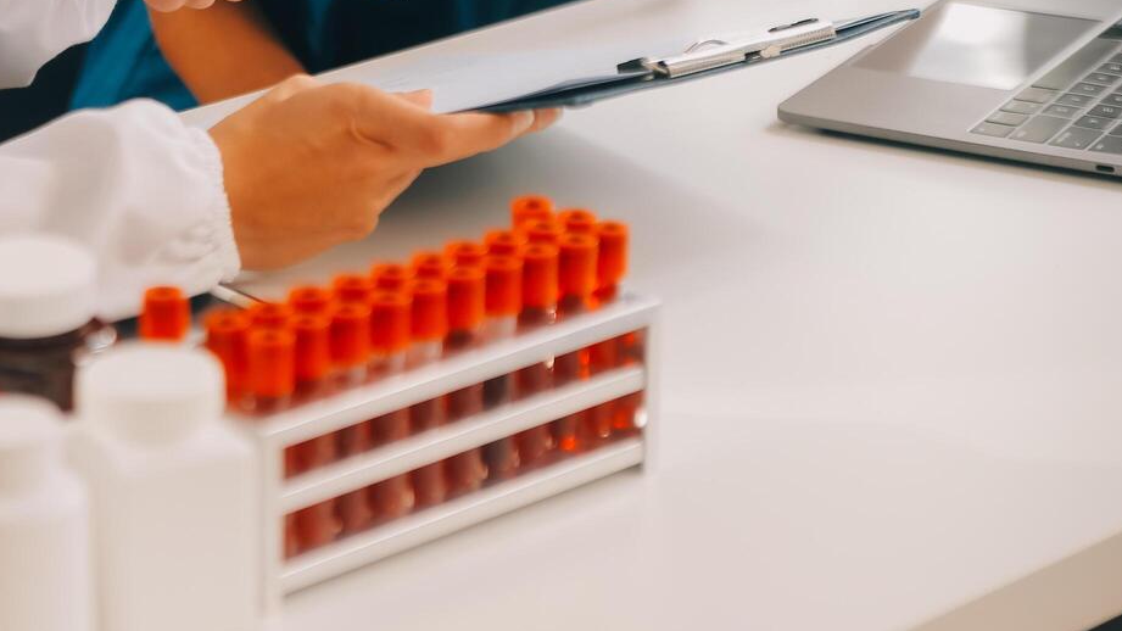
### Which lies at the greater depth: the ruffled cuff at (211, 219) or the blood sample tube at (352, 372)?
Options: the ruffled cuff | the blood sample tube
the ruffled cuff

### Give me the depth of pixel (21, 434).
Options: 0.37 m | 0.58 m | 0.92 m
0.92 m

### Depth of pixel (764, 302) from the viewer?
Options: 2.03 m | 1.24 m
1.24 m

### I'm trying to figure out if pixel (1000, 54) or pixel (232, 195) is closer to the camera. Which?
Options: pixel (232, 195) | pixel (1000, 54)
pixel (232, 195)

